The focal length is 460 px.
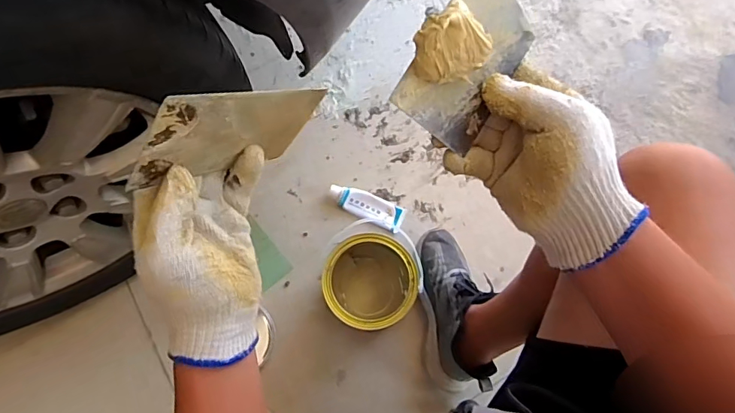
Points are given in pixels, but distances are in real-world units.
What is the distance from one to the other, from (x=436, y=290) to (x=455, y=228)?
0.171 m

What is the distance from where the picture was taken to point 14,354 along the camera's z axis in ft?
2.798

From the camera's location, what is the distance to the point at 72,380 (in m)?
0.888

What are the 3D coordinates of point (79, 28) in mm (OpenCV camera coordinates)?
(-252, -156, 406)

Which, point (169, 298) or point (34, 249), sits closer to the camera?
point (169, 298)

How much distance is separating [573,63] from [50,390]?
1.254m

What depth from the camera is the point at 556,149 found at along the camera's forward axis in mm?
307

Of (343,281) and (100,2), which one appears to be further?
(343,281)

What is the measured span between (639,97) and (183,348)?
106.5 cm

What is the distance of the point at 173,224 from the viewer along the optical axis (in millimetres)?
313

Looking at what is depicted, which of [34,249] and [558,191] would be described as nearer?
[558,191]

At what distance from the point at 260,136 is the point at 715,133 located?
42.10 inches

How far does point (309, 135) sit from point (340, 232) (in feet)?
0.735

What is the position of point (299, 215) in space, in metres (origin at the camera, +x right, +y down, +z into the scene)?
(-0.137, 0.017, 0.935)

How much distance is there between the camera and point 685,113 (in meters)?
1.033

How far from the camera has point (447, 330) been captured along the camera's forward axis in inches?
30.46

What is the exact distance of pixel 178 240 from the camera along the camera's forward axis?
1.026 feet

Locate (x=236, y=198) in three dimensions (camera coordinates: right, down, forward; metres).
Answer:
(-0.109, -0.007, 0.387)

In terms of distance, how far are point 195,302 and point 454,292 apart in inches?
21.34

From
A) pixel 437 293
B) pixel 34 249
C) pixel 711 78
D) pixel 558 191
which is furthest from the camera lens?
pixel 711 78

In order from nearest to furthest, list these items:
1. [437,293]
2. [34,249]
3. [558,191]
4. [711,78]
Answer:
[558,191]
[34,249]
[437,293]
[711,78]

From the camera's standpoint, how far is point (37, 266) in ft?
2.280

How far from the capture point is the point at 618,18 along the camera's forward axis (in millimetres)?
1096
